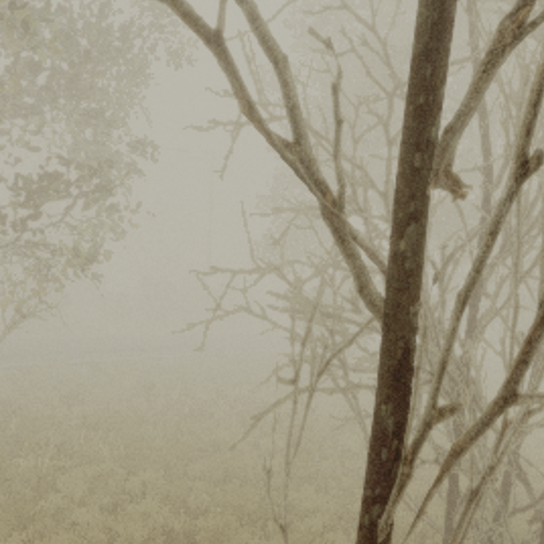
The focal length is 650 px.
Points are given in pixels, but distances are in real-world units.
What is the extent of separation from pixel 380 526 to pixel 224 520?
5.62 metres

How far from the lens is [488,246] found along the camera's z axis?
167 cm

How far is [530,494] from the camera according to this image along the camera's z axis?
6.45 meters

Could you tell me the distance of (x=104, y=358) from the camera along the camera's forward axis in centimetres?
2396

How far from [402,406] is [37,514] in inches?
280

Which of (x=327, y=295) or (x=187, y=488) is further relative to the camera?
(x=327, y=295)

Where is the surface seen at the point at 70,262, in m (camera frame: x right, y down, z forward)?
(-3.34, -0.07, 10.83)

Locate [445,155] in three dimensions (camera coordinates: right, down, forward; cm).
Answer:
(59, -37, 237)

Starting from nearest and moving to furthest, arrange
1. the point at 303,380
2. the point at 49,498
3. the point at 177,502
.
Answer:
1. the point at 49,498
2. the point at 177,502
3. the point at 303,380

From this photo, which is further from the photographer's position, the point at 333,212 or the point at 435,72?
the point at 333,212

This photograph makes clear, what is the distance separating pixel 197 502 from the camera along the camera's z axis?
909cm

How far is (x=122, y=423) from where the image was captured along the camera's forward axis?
13.2m

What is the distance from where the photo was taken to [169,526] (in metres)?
8.10

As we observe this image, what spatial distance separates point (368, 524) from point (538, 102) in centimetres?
165

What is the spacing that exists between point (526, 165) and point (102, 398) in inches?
614

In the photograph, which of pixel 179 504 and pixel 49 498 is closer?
pixel 49 498

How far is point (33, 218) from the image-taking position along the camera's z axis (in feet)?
33.3

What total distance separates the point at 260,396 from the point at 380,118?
1170cm

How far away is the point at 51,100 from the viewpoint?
1232 cm

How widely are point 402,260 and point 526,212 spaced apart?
5234mm

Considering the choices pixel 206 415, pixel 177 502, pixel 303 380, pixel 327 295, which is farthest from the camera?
pixel 327 295

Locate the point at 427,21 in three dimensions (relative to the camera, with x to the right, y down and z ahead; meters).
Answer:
(0.50, -0.78, 2.35)

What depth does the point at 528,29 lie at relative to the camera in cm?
225
